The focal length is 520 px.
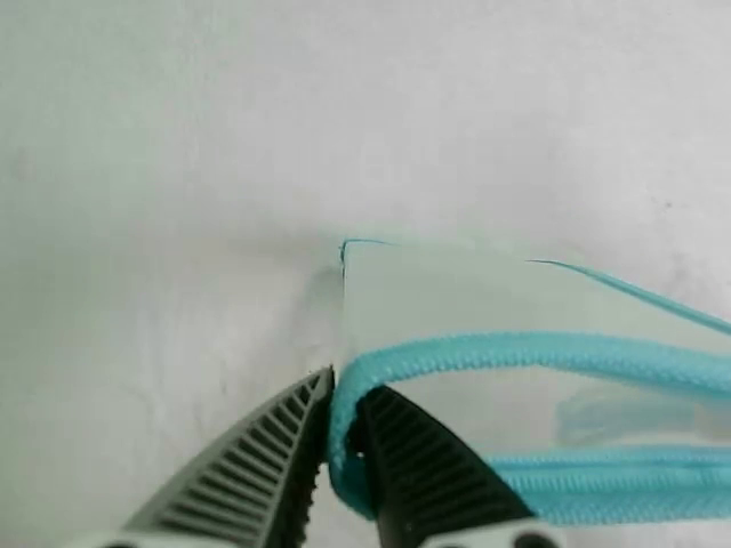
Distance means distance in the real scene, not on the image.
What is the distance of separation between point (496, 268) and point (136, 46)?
0.238 m

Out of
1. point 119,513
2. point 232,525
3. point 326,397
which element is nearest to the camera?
point 232,525

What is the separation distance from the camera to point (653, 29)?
0.323m

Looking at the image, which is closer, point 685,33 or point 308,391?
point 308,391

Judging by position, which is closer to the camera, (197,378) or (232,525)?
(232,525)

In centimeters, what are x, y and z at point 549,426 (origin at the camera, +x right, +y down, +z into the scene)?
(10.2, 8.3, 27.2)

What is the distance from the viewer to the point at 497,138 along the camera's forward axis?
31.1 centimetres

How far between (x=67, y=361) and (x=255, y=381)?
0.101 m

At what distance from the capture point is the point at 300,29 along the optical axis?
11.90 inches

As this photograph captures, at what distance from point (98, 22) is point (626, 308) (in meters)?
0.331

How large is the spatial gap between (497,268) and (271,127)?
15.2cm

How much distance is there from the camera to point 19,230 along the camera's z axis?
28.4 centimetres

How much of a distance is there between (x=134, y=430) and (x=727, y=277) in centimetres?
36.3

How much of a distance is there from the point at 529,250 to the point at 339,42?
0.544 feet

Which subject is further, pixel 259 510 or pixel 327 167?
pixel 327 167

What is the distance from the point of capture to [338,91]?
303 millimetres

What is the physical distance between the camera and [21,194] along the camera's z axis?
0.934ft

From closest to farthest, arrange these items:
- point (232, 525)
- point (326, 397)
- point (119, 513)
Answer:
point (232, 525) < point (326, 397) < point (119, 513)

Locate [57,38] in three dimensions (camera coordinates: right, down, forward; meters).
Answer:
(-0.164, -0.127, 0.289)

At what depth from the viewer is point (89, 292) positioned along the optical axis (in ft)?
0.939

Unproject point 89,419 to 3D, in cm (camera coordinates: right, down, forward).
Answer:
(-14.4, 8.3, 28.4)

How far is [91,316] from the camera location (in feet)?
0.939

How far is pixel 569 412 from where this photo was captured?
0.899ft
